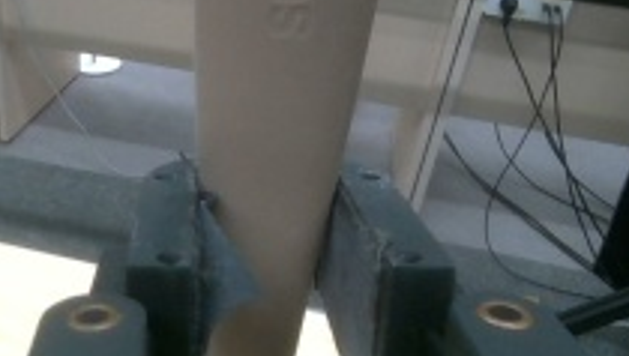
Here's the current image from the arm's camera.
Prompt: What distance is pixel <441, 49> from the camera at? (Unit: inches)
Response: Pixel <441, 49> sits about 60.6in away.

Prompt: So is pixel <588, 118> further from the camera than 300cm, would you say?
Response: nope

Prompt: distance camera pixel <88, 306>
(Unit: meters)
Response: Depth: 0.068m.

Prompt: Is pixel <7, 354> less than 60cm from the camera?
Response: yep

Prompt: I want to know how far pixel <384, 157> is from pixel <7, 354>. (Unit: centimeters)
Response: Estimated: 170.3cm.

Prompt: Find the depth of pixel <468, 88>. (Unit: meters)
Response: Close to 1.593m.

